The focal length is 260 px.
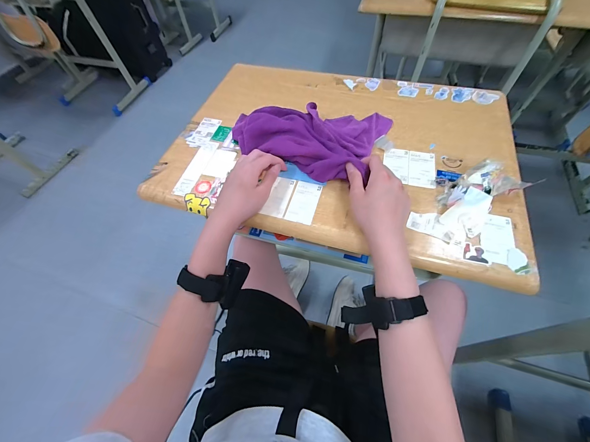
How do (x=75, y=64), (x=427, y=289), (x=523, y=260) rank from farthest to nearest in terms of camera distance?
(x=75, y=64) → (x=427, y=289) → (x=523, y=260)

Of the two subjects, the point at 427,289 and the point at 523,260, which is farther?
the point at 427,289

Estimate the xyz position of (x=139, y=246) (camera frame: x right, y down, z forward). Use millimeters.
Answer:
(-1018, 169, 1677)

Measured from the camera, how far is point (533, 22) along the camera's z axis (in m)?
0.66

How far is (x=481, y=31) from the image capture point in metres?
0.76

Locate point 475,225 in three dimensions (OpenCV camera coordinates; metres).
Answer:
(0.248, 0.007, 0.351)

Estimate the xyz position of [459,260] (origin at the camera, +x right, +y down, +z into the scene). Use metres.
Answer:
(0.210, 0.050, 0.327)

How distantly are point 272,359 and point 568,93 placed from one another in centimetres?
254.5

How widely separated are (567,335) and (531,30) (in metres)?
0.79

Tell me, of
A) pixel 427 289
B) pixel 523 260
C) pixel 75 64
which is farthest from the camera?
pixel 75 64

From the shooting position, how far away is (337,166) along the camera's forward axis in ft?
1.24

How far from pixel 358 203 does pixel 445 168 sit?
18.9 cm

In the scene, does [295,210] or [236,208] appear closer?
[236,208]

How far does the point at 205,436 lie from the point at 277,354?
149 mm

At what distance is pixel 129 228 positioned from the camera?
1.68 m

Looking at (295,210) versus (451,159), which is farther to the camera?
(451,159)

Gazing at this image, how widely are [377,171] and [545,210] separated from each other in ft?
5.49

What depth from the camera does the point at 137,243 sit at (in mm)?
1648

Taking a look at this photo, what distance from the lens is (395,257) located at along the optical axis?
29.9 cm

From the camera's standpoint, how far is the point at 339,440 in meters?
0.32

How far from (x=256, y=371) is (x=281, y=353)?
0.05m

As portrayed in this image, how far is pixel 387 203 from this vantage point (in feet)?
1.05

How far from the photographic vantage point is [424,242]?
341mm
